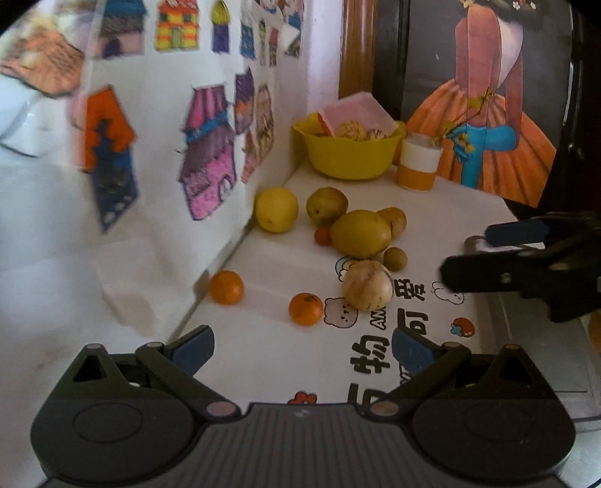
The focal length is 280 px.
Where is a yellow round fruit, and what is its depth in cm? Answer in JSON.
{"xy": [276, 207], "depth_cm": 33.1}
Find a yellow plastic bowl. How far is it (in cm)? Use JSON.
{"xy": [341, 158], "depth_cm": 45.3}
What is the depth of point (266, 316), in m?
0.246
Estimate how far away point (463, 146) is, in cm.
71.2
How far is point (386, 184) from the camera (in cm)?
51.2
